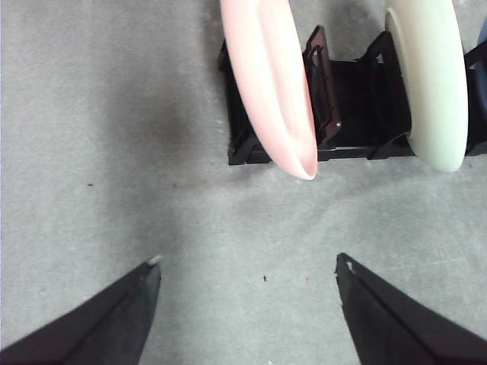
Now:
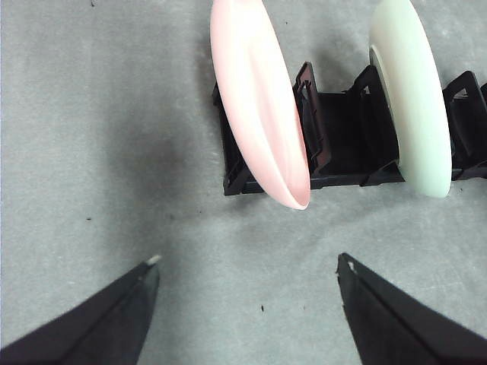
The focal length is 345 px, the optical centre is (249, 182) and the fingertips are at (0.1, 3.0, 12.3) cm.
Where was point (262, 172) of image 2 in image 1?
[270, 139]
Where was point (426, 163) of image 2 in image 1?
[439, 134]
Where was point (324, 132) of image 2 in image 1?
[335, 101]
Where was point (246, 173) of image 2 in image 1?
[251, 142]
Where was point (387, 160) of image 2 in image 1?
[397, 133]
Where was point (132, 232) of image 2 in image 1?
[134, 199]
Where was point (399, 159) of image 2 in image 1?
[410, 130]
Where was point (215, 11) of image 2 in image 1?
out of view
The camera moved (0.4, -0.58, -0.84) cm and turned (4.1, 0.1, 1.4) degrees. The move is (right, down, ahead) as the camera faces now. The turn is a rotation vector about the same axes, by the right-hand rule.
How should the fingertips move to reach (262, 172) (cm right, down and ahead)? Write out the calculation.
Same point in image 1: (270, 139)
Lens distortion: small
With the camera's turn undone = (270, 139) rotated by (-4.1, -0.1, -1.4) degrees = (269, 163)
Parallax in y = 163 - 172 = -9 px, too small to triangulate
Depth ≈ 23.4 cm
Right of the camera = (x - centre x) × depth / focal length = (262 - 249) × 23.4 / 345 = 0.9 cm
Down from the camera = (y - centre y) × depth / focal length = (172 - 182) × 23.4 / 345 = -0.7 cm
Offset = (right, down, depth) - fingertips = (0.9, -0.7, 23.4) - (0.1, 3.0, 12.3) = (0.8, -3.7, 11.1) cm
Would closing now pinch that exact spot? no
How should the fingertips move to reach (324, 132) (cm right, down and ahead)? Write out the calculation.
Same point in image 1: (335, 101)
Lens distortion: small
With the camera's turn undone = (335, 101) rotated by (-4.1, -0.1, -1.4) degrees = (331, 125)
Parallax in x = 331 - 324 = 7 px, too small to triangulate
Depth ≈ 32.3 cm
Right of the camera = (x - centre x) × depth / focal length = (324 - 249) × 32.3 / 345 = 7.0 cm
Down from the camera = (y - centre y) × depth / focal length = (132 - 182) × 32.3 / 345 = -4.7 cm
Offset = (right, down, depth) - fingertips = (7.0, -4.7, 32.3) - (0.1, 3.0, 12.3) = (6.9, -7.7, 20.0) cm
Would closing now pinch that exact spot? no
